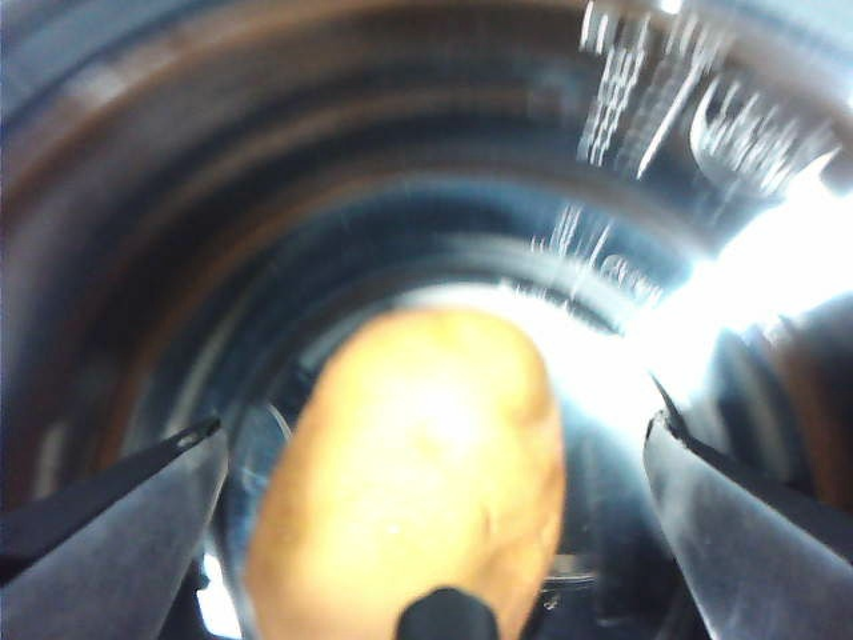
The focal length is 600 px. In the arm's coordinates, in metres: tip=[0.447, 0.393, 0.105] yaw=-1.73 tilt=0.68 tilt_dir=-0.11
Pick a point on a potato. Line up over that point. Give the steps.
Potato: at (419, 480)
Going straight down, the gripper lands at: (436, 434)
Gap right in the picture ≈ -0.002 m
Gap up in the picture ≈ -0.011 m
Picture right, in the arm's axes = (cos(yaw), sin(yaw)) = (cos(-1.73), sin(-1.73)) = (-0.159, -0.987)
Picture up, in the arm's axes = (-sin(yaw), cos(yaw)) = (0.987, -0.159)
Move = gap right × picture right + gap up × picture up = -0.002 × (-0.159, -0.987) + (-0.011) × (0.987, -0.159) = (-0.011, 0.004) m
Target = tip + move = (0.447, 0.393) + (-0.011, 0.004) = (0.436, 0.397) m
Distance to move = √((-0.011)² + 0.004²) = 0.012 m
Lined up before moving (within 0.02 m)? 0.012 < 0.02, so yes
